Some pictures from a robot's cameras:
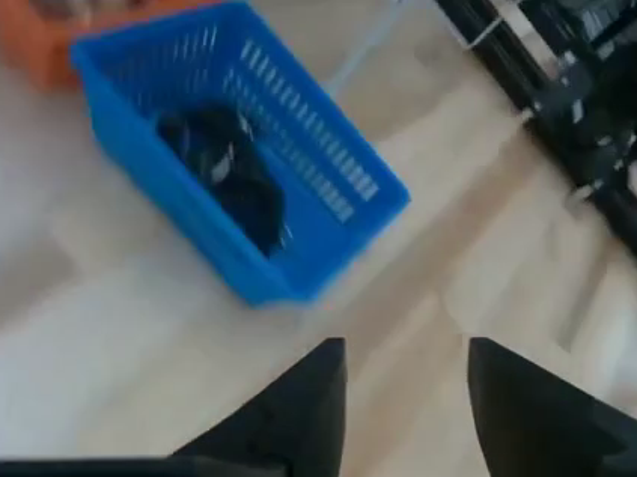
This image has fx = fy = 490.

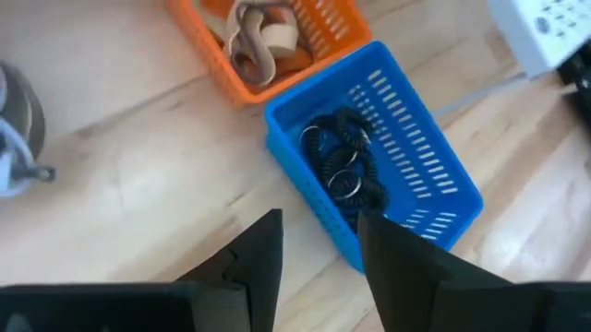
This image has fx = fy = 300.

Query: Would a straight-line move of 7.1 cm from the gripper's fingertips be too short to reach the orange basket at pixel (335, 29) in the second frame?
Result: yes
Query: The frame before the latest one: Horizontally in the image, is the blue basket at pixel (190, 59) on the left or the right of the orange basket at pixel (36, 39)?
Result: right
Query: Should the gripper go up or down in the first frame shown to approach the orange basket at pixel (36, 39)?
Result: up
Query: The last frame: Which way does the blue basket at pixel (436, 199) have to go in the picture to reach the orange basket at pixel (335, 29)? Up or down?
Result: up
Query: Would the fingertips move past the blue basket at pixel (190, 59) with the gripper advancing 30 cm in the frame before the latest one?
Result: yes
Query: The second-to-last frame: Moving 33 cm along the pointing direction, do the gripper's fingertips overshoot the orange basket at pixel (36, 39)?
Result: yes
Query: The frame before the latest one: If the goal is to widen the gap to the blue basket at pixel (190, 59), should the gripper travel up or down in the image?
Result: down
